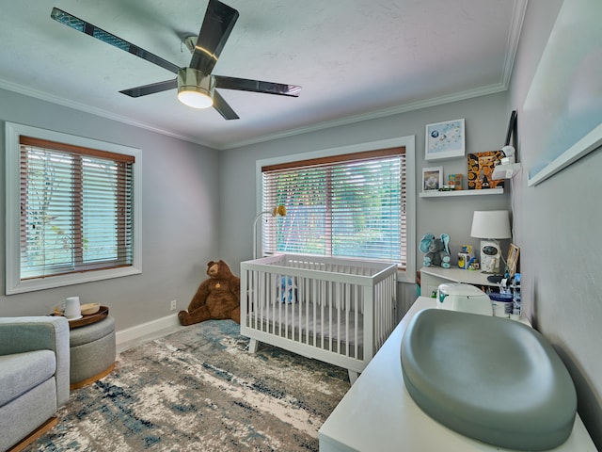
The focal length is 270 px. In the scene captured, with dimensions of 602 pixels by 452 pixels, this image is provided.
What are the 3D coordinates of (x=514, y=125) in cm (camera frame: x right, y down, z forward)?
(135, -63, 167)

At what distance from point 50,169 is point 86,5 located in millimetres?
1656

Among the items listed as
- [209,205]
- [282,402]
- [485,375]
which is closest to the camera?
[485,375]

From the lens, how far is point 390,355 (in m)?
0.94

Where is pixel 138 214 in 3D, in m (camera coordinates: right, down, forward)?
(-1.80, -0.13, 2.94)

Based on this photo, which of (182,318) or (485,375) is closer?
(485,375)

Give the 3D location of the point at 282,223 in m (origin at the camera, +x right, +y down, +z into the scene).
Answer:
(-0.24, -0.03, 3.43)

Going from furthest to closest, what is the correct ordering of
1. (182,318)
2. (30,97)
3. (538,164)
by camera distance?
(182,318), (30,97), (538,164)

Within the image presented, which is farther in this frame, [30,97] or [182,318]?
[182,318]

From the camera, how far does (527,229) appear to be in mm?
1339

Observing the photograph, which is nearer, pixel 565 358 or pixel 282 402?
pixel 565 358

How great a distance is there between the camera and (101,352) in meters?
2.11

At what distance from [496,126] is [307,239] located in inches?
82.0

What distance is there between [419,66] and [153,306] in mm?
3484

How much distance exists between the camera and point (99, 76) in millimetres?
1988

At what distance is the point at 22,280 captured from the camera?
220cm

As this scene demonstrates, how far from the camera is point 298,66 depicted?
1.87 metres

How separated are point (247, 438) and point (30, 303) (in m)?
2.19

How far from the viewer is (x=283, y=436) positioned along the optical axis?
1526 mm

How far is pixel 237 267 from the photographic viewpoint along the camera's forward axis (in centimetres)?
378

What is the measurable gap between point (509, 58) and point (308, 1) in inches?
55.3

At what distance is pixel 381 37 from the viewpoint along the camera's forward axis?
158 cm

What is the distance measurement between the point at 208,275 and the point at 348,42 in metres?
2.94
